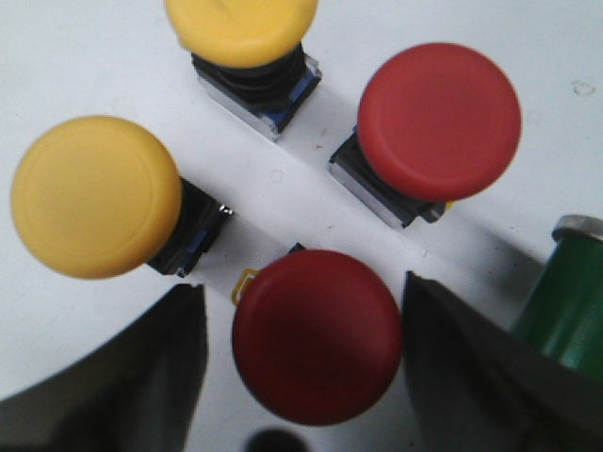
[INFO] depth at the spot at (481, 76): 10.9 cm
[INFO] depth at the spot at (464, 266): 18.0 cm
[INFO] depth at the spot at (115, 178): 10.6 cm
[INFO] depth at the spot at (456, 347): 9.1 cm
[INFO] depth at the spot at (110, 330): 17.7 cm
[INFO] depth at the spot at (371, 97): 11.0 cm
